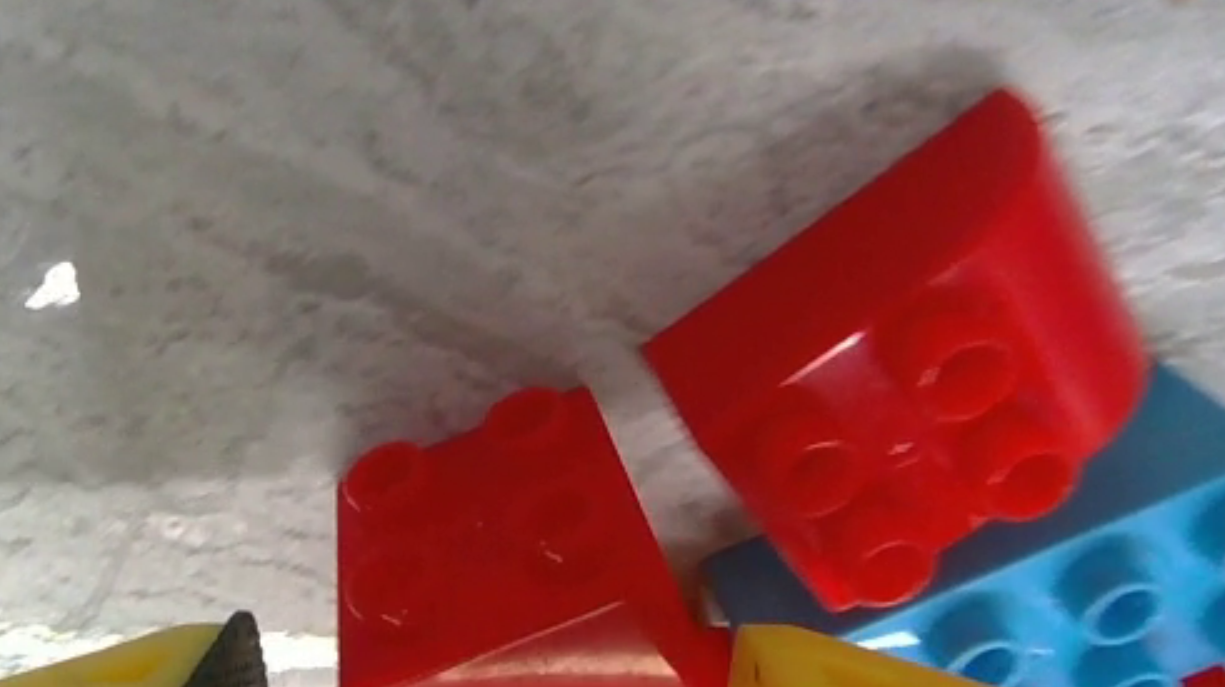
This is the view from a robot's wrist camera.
The camera is separated from the red lego at pixel (903, 378) by 9.2cm.
In reality, the red lego at pixel (903, 378) is 4.4cm wide.
